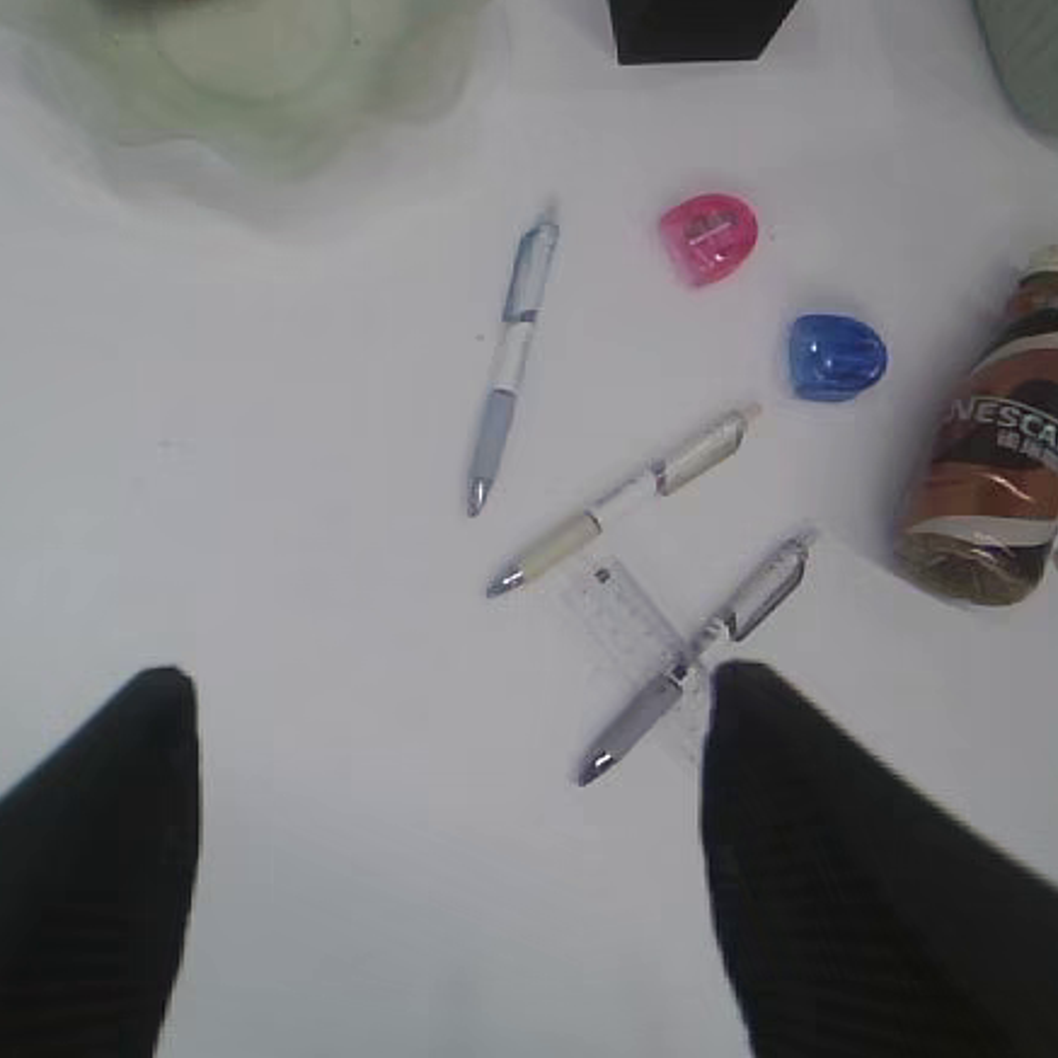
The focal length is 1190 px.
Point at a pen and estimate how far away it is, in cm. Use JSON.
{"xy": [533, 260], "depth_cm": 52.3}
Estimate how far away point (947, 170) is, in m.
0.57
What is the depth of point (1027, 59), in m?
0.56
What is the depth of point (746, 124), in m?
0.57
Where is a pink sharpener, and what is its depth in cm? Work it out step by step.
Position in the image: (710, 233)
Endpoints: (674, 255), (754, 215)
Apparent size = √((754 - 674)² + (255 - 215)²) = 89 px
True size ≈ 3.9 cm
Depth = focal length · true size / apparent size = 1190 · 3.9 / 89 = 52.1 cm
